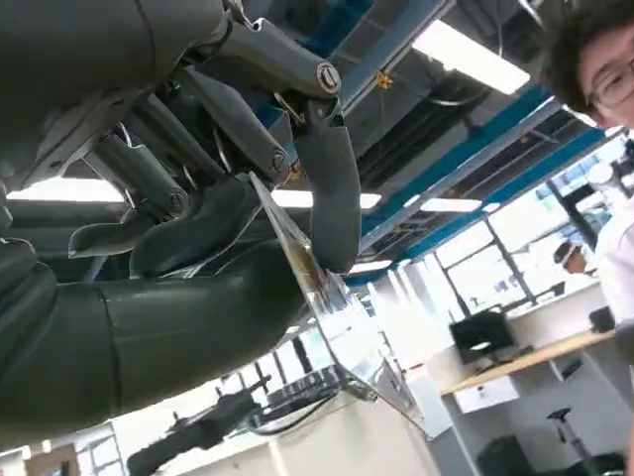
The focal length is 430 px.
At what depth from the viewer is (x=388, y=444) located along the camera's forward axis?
492 mm

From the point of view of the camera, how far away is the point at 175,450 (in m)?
0.609

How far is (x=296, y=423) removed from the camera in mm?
443

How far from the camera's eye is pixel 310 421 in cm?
45.0

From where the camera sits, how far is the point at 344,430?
1.535 ft

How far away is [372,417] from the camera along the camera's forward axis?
495mm

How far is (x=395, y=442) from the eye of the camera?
19.66 inches

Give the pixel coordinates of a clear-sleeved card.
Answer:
(322, 297)
